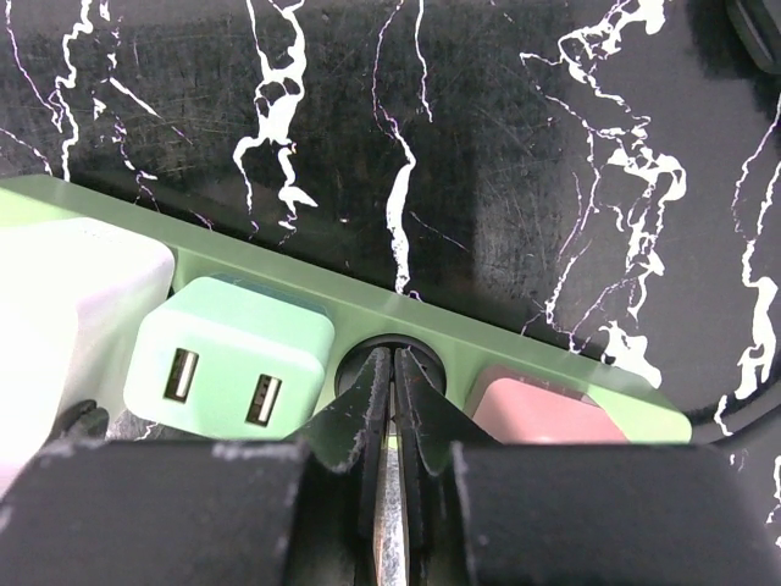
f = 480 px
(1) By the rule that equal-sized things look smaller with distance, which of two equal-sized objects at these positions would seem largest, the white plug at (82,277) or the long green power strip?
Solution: the white plug
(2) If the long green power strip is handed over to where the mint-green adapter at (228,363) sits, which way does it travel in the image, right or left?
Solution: left
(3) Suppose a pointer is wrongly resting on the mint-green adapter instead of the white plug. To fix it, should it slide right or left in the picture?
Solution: left
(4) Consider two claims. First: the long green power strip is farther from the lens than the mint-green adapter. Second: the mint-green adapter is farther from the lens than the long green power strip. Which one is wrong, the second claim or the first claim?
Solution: the second claim
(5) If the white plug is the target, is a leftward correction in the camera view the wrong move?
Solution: no
